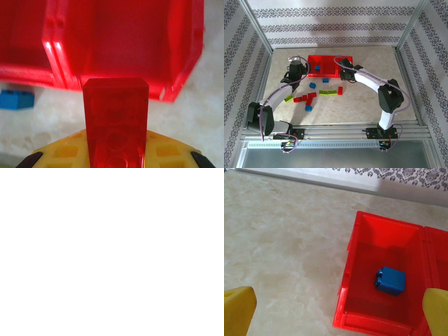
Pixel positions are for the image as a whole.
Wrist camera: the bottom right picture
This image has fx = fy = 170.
### Going 11 centimeters along the direction the fingers point: short of the blue brick located at x=390, y=280 still? Return a boolean.
true

### State the lateral offset of the tray located at x=387, y=233 with respect to the gripper tips.
right by 9.0 centimeters

### distance left right from fingers to the blue brick located at x=390, y=280?
right by 8.4 centimeters

